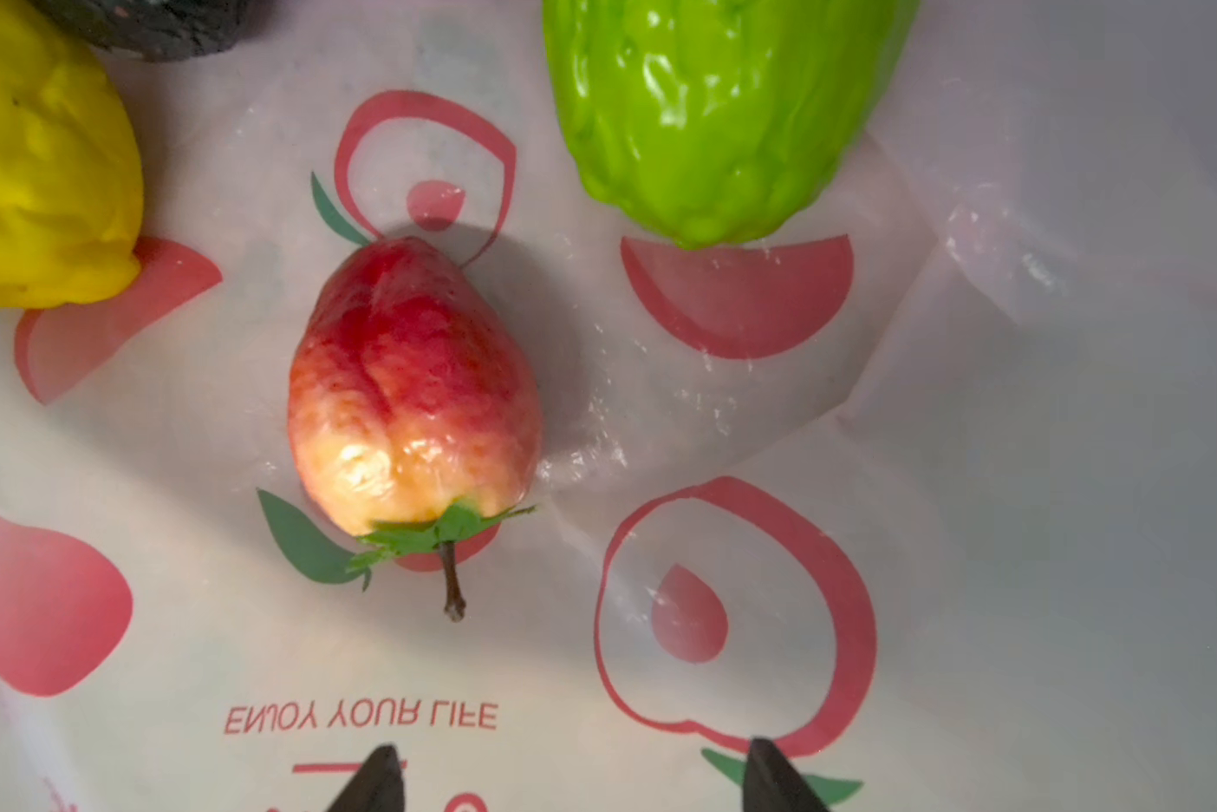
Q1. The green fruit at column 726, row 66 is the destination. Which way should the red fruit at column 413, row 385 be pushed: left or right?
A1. right

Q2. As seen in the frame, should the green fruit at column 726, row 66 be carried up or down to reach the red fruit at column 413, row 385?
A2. down

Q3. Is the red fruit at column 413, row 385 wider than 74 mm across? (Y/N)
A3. N

